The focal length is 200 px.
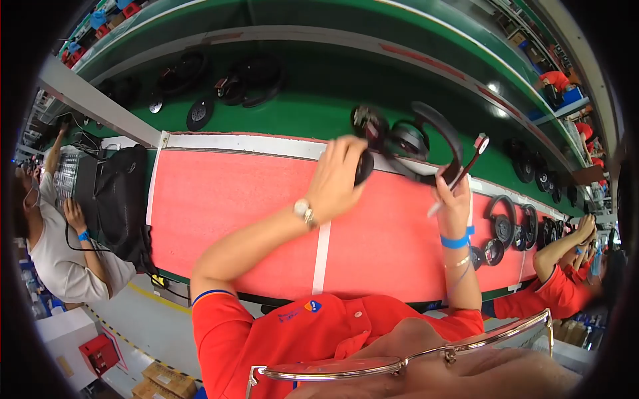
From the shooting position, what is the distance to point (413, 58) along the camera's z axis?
0.422 m

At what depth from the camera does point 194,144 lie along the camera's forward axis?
371 millimetres

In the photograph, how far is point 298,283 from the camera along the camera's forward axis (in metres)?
0.359

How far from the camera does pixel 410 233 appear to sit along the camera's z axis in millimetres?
393

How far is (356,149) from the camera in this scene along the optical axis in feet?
0.950

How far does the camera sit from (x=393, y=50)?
42.4 centimetres

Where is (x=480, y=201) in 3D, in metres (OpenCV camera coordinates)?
(0.409, -0.007, 0.415)

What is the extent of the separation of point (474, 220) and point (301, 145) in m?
0.450

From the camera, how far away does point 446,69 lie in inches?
16.80

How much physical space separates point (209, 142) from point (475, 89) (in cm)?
77.4

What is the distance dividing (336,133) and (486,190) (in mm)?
440

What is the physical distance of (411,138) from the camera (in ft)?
0.869

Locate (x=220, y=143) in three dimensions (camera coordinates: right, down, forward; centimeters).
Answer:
(-21.3, -12.9, 37.6)

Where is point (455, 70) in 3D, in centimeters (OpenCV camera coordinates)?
(41.8, -42.4, 43.5)

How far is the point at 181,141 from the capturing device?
0.369m

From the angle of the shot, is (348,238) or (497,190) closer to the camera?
(348,238)

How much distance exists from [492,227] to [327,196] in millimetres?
476

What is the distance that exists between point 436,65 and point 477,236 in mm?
491

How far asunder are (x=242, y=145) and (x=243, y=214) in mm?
140
